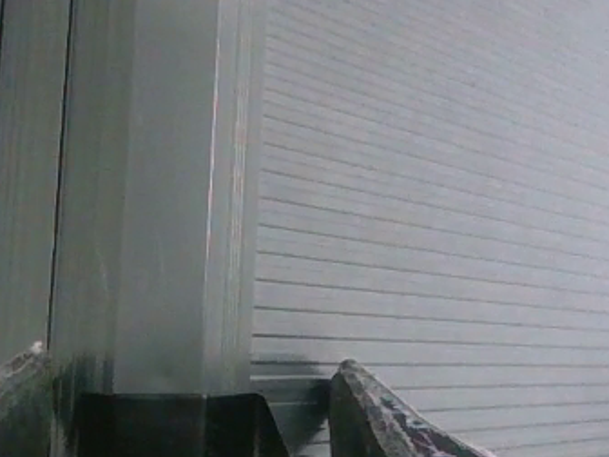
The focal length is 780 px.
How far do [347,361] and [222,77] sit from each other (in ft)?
0.186

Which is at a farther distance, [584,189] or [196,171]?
[584,189]

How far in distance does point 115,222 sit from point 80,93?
0.031m

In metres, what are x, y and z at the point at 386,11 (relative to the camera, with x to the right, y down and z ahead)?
(0.017, -0.045, 0.170)

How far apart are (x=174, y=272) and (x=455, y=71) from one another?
0.087 metres

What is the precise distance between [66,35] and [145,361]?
2.76 inches

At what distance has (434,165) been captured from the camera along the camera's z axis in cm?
17.9

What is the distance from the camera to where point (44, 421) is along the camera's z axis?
0.133 m

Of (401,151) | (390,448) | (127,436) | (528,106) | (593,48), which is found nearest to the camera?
(390,448)

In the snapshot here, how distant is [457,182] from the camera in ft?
0.604

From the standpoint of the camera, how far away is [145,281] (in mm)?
135

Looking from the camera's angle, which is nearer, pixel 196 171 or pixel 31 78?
pixel 196 171

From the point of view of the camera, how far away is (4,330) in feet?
0.548

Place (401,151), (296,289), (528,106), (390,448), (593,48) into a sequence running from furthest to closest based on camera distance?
1. (593,48)
2. (528,106)
3. (401,151)
4. (296,289)
5. (390,448)

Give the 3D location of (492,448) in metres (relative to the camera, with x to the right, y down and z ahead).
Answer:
(0.044, 0.052, 0.187)

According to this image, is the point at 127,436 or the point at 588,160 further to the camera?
the point at 588,160

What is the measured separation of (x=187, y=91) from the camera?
13.8 cm

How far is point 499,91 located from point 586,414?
91 millimetres

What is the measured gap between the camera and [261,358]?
14.2 cm

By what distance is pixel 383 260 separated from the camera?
0.545 ft

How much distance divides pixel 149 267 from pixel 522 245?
104 millimetres

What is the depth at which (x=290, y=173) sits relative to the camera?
0.491 ft

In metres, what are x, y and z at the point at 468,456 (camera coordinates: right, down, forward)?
(0.020, 0.028, 0.098)
